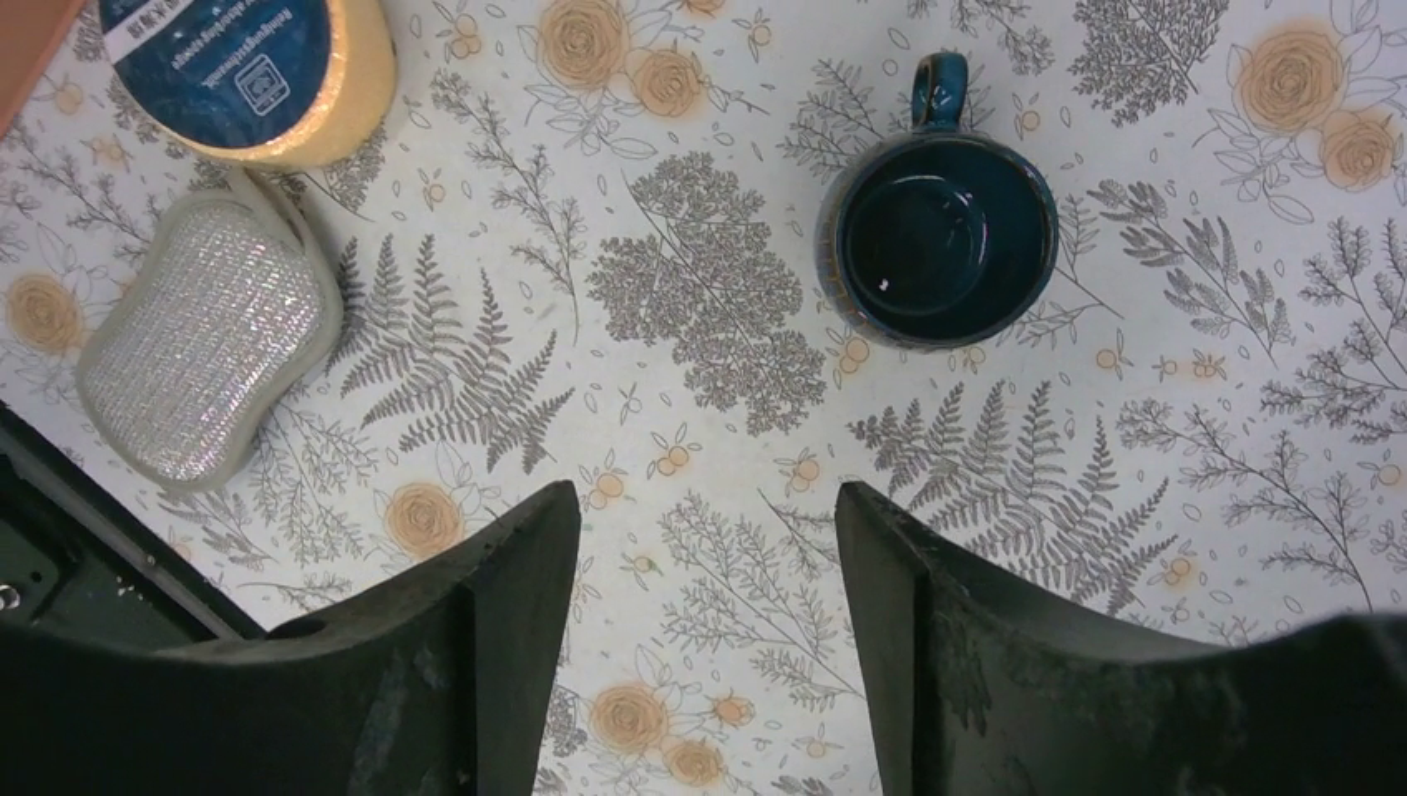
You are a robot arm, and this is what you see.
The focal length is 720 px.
Tell me if the mug would slide into a 100 millimetres opening without touching the sides.
=> Yes
please estimate depth for the mug
Use millimeters. Digits only.
=> 305
